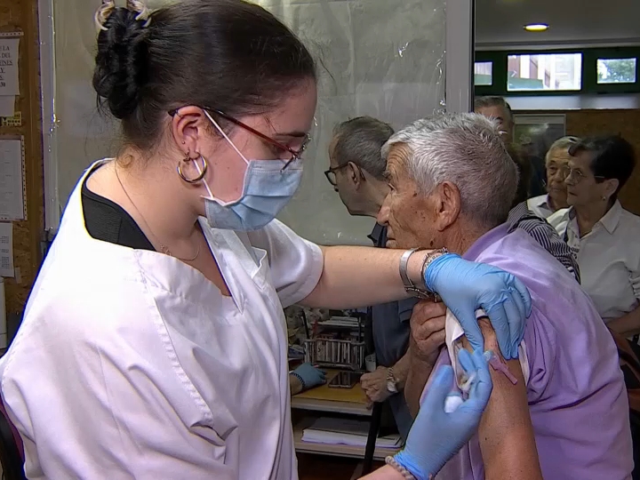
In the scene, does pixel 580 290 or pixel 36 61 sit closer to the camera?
pixel 580 290

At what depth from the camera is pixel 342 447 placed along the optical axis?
2.32 m

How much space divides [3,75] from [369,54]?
1.49m

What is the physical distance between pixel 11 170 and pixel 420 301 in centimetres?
209

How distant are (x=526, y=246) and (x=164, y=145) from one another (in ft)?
2.21

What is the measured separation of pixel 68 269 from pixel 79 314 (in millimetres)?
69

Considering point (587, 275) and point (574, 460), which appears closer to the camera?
point (574, 460)

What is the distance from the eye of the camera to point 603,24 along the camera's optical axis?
16.8 feet

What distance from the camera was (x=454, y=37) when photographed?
2254 mm

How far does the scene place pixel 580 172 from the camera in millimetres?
2682

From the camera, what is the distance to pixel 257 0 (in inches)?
101

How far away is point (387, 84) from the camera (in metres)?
2.38

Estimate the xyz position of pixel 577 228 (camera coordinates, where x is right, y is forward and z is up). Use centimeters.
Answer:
(105, 273, 5)

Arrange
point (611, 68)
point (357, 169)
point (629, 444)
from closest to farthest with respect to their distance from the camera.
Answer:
point (629, 444) → point (357, 169) → point (611, 68)

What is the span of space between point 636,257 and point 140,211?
2062 millimetres

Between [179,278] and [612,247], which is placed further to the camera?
[612,247]

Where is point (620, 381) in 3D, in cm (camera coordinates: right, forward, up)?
(52, 115, -24)

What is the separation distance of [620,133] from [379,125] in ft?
13.3

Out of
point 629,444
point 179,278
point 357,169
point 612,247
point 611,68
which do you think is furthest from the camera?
point 611,68

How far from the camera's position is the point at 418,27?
7.56 feet

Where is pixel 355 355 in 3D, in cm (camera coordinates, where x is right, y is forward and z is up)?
(13, 255, -43)

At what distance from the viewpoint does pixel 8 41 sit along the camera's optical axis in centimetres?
276

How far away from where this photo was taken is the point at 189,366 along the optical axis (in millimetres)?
896
